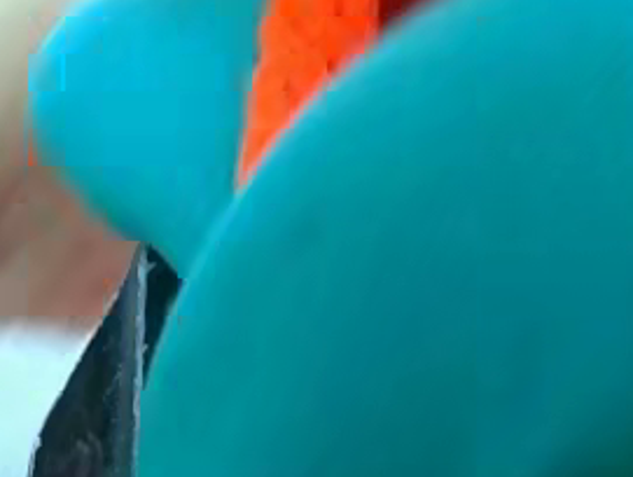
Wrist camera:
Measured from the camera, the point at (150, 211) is 0.067 meters away.
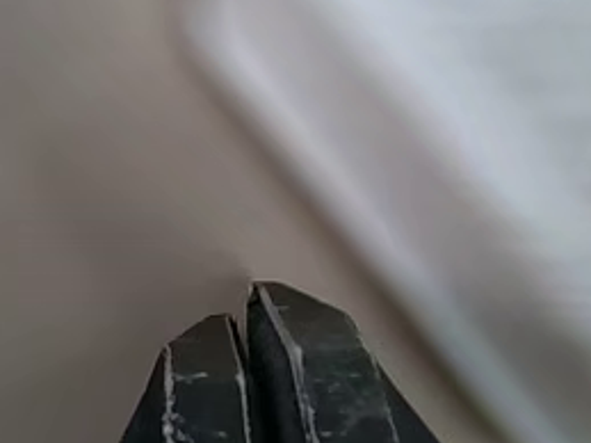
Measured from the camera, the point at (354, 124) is 0.109 meters away.
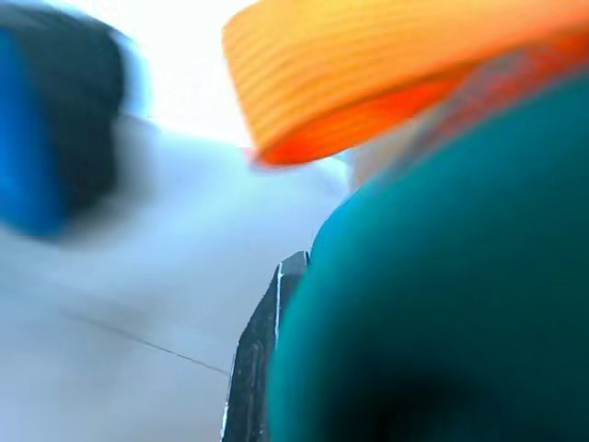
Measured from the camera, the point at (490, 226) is 0.052 meters away.
